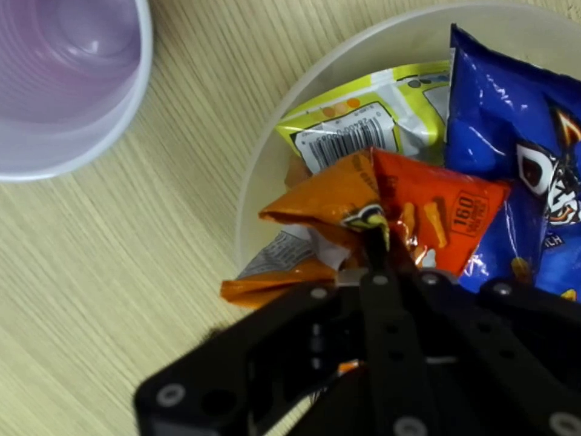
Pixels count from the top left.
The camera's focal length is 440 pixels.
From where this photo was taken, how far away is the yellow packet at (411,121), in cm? Roughly 18.8cm.
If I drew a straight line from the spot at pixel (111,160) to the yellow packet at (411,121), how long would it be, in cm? Just about 17.2cm.
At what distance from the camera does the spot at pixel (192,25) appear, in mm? 238mm.
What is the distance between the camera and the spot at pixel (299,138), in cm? That's 19.2cm.
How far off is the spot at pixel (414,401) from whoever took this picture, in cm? I'd say 7.4cm.
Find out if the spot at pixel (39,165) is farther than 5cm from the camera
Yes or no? yes
